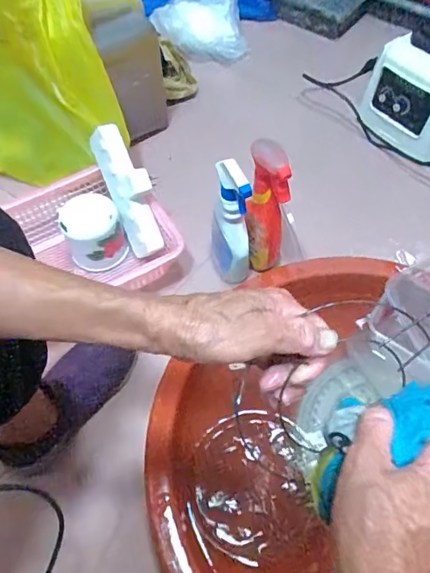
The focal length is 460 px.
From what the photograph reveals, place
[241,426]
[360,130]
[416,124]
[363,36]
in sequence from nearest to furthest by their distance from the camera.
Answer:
[241,426] < [416,124] < [360,130] < [363,36]

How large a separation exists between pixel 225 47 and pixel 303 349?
1.110 meters

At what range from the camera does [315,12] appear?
127.1 centimetres

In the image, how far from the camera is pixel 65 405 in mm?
660

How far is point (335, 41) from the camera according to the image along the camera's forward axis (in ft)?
4.247

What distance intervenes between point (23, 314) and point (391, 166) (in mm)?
916

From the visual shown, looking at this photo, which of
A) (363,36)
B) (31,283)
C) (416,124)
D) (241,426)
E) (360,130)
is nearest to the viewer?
(31,283)

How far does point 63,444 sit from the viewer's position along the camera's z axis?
67.0 cm

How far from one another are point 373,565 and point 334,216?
89.3cm

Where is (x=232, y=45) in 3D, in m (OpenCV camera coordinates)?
(0.045, -0.630, 1.198)

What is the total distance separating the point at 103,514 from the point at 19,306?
482 mm

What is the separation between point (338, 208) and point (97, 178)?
53.6cm

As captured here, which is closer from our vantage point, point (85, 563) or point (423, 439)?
point (423, 439)

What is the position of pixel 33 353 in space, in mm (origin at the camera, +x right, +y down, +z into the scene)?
(-167, 62, 434)

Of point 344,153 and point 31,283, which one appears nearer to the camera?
point 31,283

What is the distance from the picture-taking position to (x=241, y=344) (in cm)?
28.7

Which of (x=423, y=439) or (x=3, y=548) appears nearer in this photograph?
(x=423, y=439)

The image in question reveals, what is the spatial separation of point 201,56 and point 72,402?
37.04 inches

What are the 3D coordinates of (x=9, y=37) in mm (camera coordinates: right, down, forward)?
(-355, -431, 800)

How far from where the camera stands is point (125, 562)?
62.4cm

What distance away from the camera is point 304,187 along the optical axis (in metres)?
1.091

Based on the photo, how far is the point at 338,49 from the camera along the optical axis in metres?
1.303

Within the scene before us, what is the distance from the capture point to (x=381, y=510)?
0.248 meters
